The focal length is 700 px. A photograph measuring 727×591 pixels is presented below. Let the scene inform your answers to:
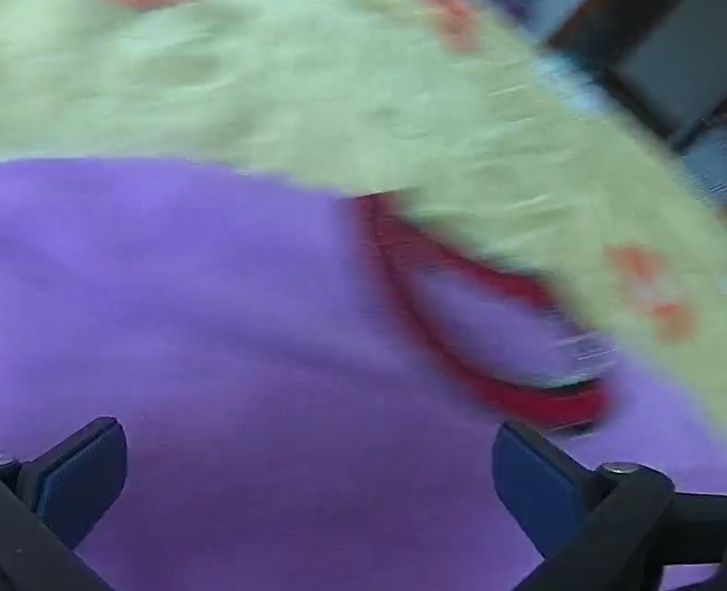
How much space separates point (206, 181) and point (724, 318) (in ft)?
1.702

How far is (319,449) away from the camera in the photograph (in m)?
0.223

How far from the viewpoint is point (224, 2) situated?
36.1cm

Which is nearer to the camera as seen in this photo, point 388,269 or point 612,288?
point 388,269

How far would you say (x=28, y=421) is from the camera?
158 mm

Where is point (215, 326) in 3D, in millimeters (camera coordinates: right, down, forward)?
(-47, 10, 219)

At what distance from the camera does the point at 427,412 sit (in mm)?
262

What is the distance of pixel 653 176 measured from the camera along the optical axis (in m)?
0.710

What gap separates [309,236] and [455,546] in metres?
0.131

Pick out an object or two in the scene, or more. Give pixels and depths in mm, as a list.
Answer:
- red neckline (475, 333): 306 mm

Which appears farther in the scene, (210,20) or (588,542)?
(210,20)

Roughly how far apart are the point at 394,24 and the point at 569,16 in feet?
7.053

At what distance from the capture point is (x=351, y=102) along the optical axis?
0.382 metres

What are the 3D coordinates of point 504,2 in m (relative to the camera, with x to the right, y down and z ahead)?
(0.455, -0.918, 2.026)

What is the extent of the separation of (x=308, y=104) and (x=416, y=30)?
0.734ft

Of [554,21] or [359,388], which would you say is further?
[554,21]

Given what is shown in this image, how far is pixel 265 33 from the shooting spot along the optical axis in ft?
1.213

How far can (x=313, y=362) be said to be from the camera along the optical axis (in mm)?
240
